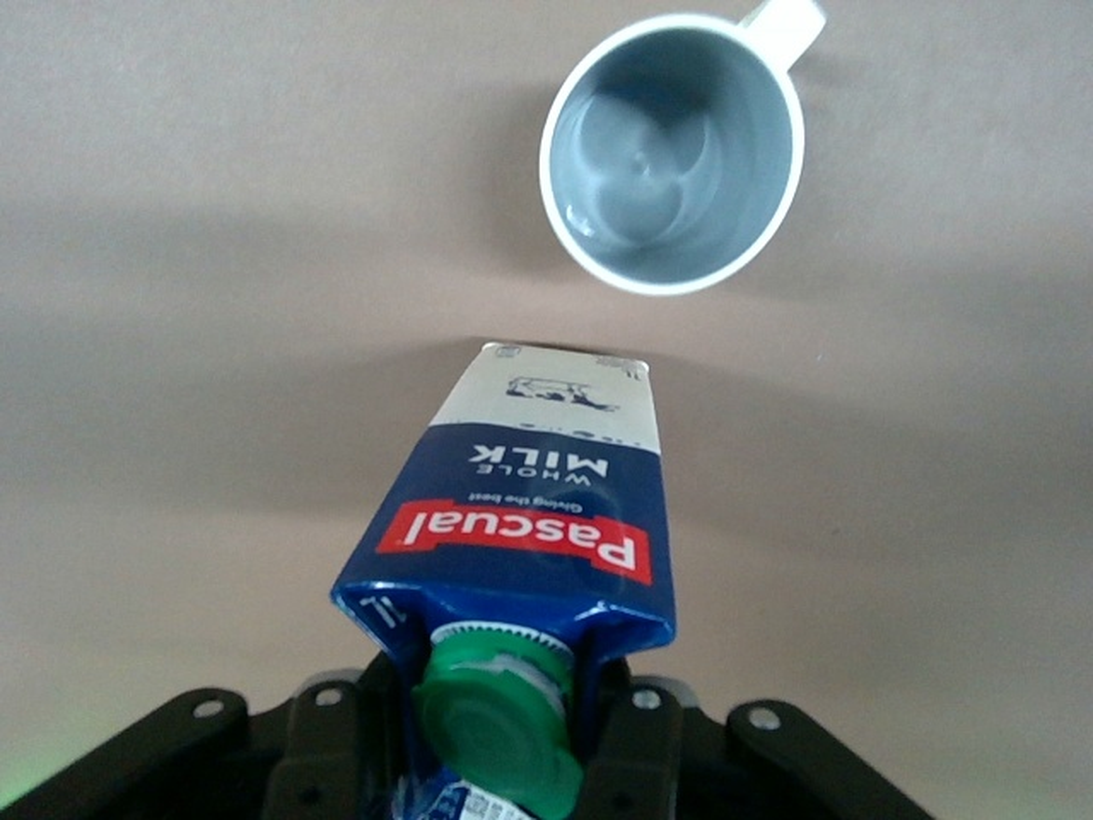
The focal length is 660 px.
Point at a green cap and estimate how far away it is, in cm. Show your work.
Position in the image: (496, 691)
Opposite edges: (424, 732), (565, 717)
Span in the image = √((565 - 424)² + (732 - 717)²) = 142 px
Real span ≈ 2.6 cm
Distance = focal length × real span / span in the image = 660 × 2.6 / 142 = 12.1 cm
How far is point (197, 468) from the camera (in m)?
0.354
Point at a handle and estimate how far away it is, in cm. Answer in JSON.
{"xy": [783, 26], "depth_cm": 20.6}
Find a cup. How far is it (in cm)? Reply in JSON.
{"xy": [673, 146], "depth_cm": 29.3}
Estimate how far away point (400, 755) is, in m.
0.129
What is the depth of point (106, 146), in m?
0.298
